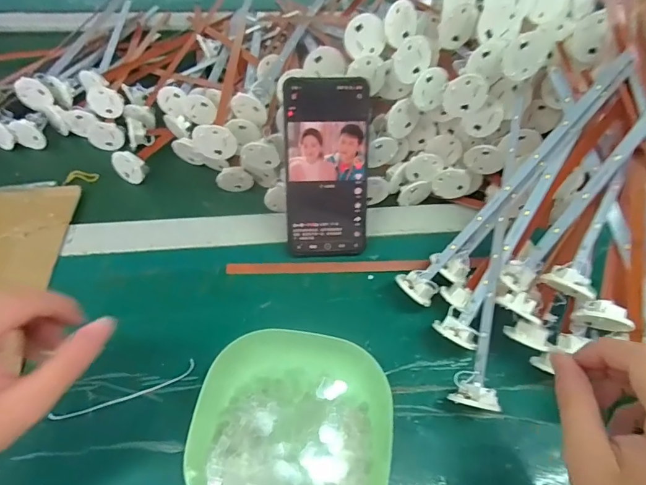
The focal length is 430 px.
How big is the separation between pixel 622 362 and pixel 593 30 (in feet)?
0.913

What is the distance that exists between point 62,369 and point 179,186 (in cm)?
28.2

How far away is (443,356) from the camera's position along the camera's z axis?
0.377m

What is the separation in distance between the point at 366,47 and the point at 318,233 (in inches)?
6.88

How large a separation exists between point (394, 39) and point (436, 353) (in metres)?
0.283

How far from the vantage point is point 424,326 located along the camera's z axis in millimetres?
390

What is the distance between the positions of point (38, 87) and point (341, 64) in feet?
1.180

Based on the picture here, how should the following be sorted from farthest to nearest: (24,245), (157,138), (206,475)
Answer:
(157,138) → (24,245) → (206,475)

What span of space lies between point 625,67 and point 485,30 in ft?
0.360

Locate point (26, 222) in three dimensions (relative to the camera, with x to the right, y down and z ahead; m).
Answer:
(-0.294, -0.020, 0.427)

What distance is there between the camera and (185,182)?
0.494m

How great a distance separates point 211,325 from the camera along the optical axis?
38.0 centimetres

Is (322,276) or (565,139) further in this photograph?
(322,276)

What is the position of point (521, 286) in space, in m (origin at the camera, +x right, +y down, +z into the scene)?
(0.165, 0.036, 0.358)

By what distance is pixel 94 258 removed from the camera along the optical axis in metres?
0.416

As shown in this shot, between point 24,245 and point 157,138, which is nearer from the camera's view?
point 24,245

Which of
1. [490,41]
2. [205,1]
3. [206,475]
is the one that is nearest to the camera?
[206,475]

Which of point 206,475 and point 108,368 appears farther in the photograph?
point 108,368

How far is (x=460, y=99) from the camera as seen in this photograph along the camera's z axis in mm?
372

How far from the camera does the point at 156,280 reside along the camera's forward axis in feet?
1.315

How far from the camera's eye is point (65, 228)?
1.418 feet

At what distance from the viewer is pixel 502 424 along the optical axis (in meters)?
0.346

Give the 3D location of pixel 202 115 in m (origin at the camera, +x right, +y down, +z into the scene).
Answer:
(-0.140, -0.147, 0.499)
